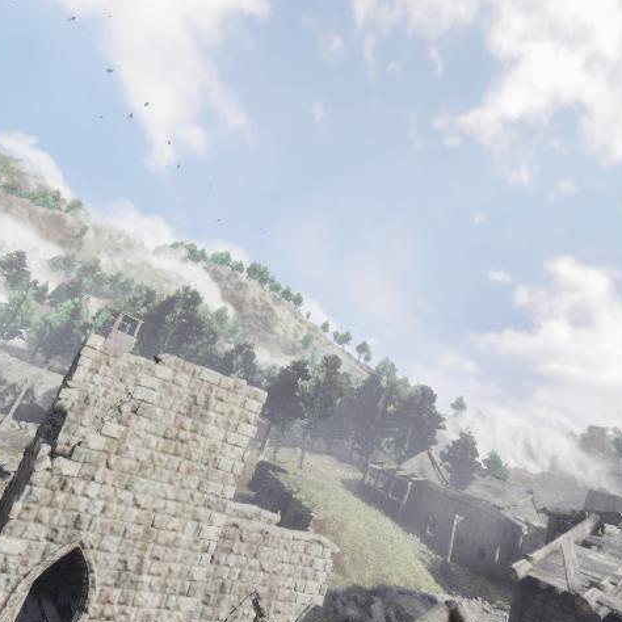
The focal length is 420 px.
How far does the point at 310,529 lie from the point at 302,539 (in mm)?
11116

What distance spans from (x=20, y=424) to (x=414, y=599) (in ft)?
116

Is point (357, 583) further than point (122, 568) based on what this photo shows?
Yes

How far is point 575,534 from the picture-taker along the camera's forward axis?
705 inches

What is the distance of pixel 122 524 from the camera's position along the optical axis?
13.0m

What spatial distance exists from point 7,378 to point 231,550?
41596 millimetres

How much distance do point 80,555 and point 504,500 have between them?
4070 cm

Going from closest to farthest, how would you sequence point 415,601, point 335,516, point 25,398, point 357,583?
point 415,601 < point 357,583 < point 335,516 < point 25,398

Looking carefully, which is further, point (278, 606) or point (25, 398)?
point (25, 398)

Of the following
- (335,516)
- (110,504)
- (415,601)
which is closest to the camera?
(110,504)

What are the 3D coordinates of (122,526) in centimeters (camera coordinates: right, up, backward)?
(-558, -644, -1299)

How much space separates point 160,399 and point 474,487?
136ft

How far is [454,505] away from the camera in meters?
44.1

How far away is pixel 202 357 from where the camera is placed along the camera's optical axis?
65.1m

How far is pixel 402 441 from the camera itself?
2664 inches

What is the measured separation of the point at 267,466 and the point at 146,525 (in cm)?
2879

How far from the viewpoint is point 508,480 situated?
147 ft

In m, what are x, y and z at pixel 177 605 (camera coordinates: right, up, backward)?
(-4.09, -9.12, -13.54)

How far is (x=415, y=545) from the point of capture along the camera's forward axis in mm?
39756

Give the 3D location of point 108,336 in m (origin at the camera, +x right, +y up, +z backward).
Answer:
(-23.74, -3.06, -50.30)

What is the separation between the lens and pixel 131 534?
13094 millimetres

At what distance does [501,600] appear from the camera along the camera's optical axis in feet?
108

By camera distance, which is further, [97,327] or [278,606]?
[97,327]
